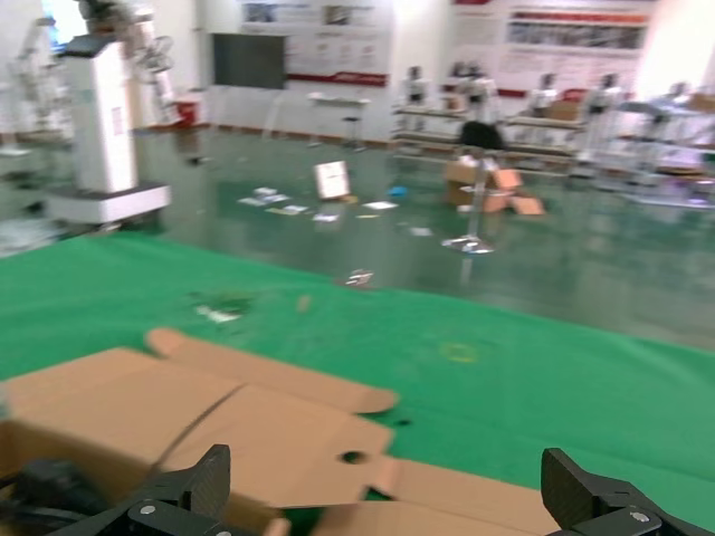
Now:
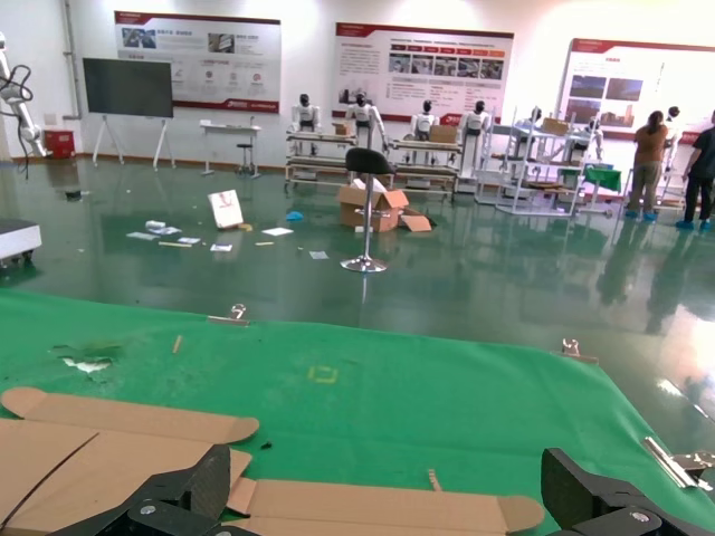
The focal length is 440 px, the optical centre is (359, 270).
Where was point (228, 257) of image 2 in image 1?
[331, 227]
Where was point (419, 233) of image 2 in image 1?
[528, 217]
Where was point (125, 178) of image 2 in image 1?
[240, 147]
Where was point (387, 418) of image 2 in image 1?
[537, 410]
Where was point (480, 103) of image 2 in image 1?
[611, 76]
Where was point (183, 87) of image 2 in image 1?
[297, 60]
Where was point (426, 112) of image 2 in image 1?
[545, 86]
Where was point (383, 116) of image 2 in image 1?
[497, 91]
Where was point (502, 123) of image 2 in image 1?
[634, 99]
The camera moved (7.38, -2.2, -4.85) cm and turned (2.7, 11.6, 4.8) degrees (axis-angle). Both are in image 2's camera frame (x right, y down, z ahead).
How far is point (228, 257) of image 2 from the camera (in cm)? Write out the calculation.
Match in image 1: (331, 227)
Lens distortion: small
Without the rotation = (331, 227) rotated by (-2.7, -11.6, -4.8) degrees = (237, 253)
Disparity in x = 237 - 228 = 9 px, too small to triangulate
Depth ≈ 325.7 cm
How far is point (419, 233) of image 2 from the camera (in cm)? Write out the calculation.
Match in image 1: (528, 217)
Lens distortion: small
Without the rotation = (528, 217) rotated by (-2.7, -11.6, -4.8) degrees = (428, 231)
Disparity in x = 428 - 419 = 9 px, too small to triangulate
Depth ≈ 409.9 cm
